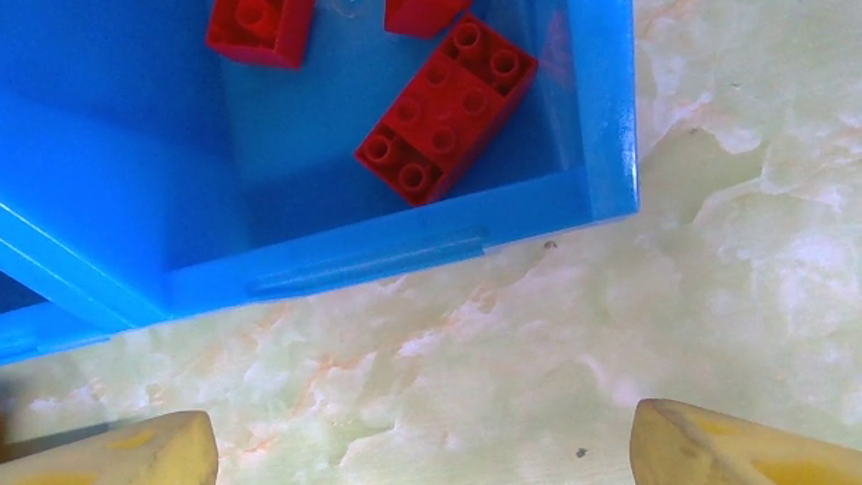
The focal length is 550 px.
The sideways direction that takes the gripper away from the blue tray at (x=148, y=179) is right.
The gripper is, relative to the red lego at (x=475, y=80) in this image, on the left.
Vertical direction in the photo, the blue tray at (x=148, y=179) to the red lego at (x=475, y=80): up.
